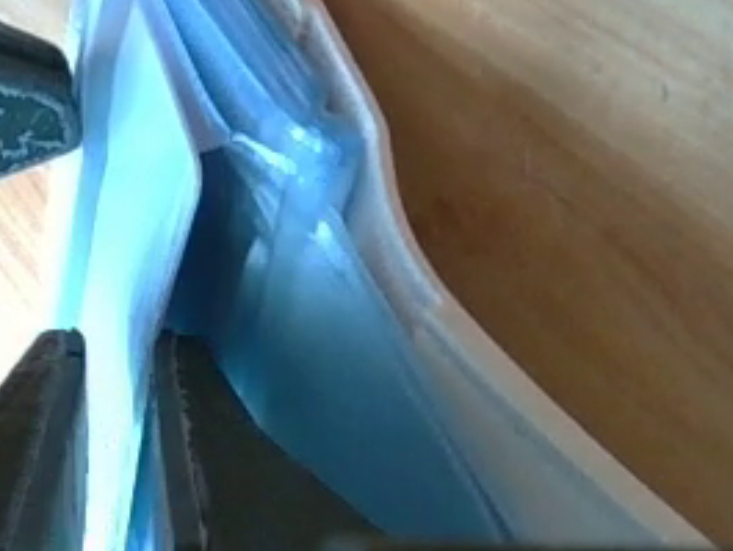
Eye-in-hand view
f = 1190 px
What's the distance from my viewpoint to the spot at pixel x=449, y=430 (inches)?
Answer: The distance from the camera to the spot at pixel x=449, y=430 is 4.9 inches.
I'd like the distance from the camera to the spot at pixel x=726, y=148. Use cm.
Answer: In camera coordinates, the spot at pixel x=726, y=148 has a depth of 10.8 centimetres.
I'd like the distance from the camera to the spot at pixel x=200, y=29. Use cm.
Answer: The range from the camera to the spot at pixel x=200, y=29 is 14.0 centimetres.
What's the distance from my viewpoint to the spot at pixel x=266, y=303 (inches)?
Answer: From the viewpoint of this photo, the spot at pixel x=266, y=303 is 5.4 inches away.
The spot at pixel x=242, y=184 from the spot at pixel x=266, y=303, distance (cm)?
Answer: distance from the spot at pixel x=242, y=184 to the spot at pixel x=266, y=303 is roughly 1.4 centimetres
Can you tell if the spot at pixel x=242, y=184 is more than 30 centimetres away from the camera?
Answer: no
